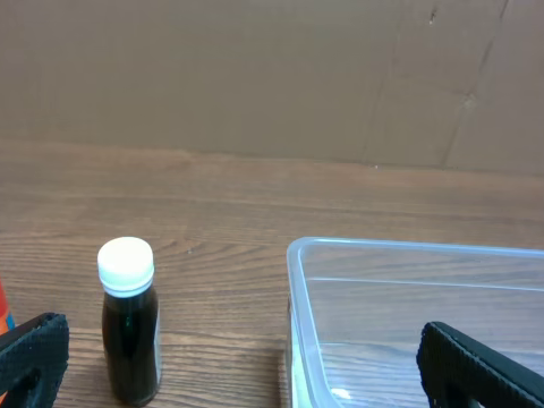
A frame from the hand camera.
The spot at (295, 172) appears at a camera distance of 57.6 centimetres.
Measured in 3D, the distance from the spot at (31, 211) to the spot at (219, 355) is 28.9 centimetres.
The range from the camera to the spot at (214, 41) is 52.2 centimetres.
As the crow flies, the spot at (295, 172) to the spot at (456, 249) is 33.3 centimetres.
